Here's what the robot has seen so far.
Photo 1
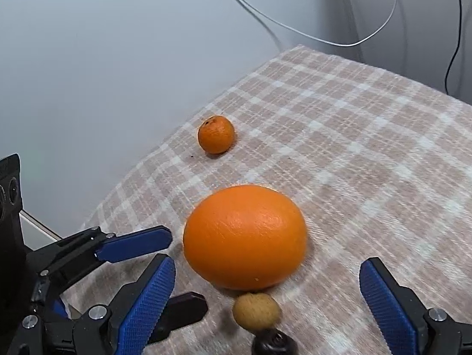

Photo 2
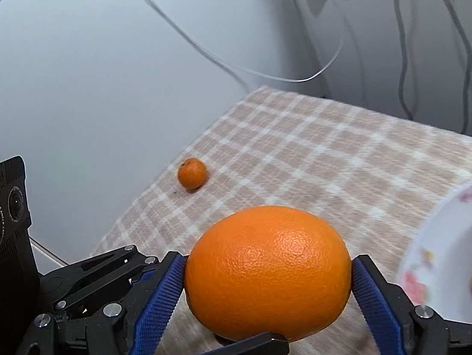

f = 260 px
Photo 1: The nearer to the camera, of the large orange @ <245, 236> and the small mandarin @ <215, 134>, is the large orange.
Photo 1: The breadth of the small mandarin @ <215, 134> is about 3.9 cm.
